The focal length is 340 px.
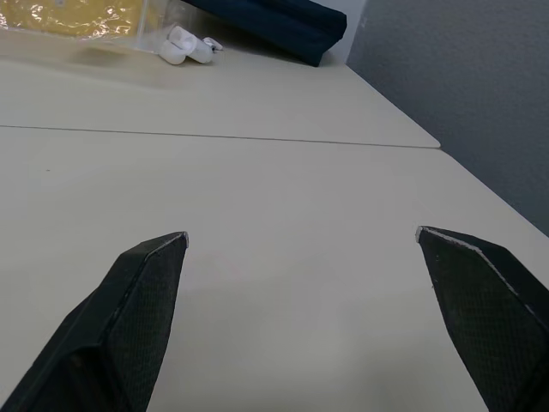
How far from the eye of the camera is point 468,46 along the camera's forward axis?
0.541 m

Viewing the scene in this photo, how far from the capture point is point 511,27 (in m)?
0.488

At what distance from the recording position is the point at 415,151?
1.170 feet

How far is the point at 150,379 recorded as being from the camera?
7.3 cm

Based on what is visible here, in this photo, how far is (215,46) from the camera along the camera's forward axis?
1.368 feet

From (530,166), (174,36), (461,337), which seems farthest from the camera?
(530,166)

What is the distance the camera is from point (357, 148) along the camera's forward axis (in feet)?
1.059

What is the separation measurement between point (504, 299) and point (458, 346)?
0.022 meters

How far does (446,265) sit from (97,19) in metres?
0.327

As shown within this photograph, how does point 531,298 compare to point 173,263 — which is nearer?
point 531,298

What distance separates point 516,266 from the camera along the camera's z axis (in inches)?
2.75

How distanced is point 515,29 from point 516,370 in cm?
59.6

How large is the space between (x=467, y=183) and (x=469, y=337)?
0.952ft

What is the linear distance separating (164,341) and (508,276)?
0.258 ft

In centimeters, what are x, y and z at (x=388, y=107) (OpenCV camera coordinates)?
(15.8, -14.1, 47.2)

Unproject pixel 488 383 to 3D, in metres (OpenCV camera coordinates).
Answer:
(0.045, 0.037, 0.070)

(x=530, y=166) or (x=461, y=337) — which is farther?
(x=530, y=166)

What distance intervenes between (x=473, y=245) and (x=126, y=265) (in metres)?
0.079

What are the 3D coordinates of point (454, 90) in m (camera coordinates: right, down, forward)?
(0.299, -0.197, 0.558)

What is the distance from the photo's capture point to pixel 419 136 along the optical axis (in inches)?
15.89

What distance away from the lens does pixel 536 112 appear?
455 mm

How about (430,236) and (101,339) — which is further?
(430,236)

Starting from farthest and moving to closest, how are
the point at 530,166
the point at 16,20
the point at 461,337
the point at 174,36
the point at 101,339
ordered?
the point at 530,166, the point at 174,36, the point at 16,20, the point at 461,337, the point at 101,339
